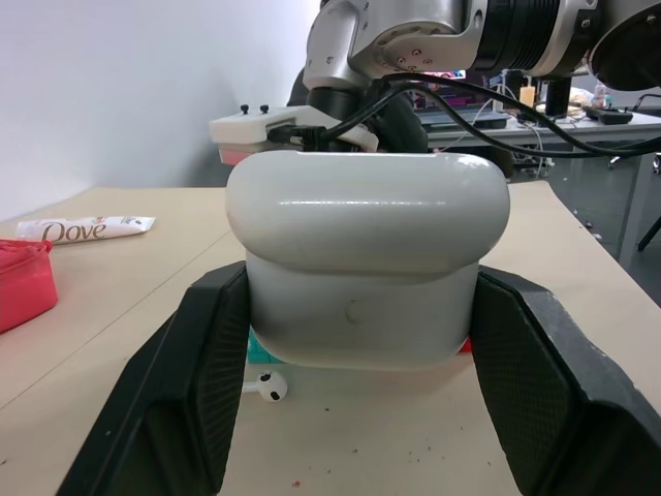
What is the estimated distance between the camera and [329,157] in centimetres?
8.3

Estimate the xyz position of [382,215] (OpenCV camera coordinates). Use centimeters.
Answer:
(0.9, -0.6, 7.4)

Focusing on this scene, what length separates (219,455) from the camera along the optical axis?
2.79 inches

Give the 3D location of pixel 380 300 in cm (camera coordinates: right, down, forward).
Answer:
(1.0, 1.0, 8.4)

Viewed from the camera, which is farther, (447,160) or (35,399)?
(35,399)

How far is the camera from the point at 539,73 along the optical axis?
27.9 cm

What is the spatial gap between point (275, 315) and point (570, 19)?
0.894ft

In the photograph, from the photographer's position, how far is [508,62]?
269 millimetres

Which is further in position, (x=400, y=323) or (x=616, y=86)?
(x=616, y=86)

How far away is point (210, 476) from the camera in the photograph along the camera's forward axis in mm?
69

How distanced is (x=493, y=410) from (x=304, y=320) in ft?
0.14

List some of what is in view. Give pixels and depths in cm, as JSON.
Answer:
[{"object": "case", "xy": [367, 258], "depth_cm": 7.7}]

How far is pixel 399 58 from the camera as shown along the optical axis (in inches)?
10.64

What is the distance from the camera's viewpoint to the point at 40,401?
0.32 m

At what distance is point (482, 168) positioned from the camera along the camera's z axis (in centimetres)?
7.9

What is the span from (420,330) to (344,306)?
1.7 centimetres

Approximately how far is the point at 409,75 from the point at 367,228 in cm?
24.5
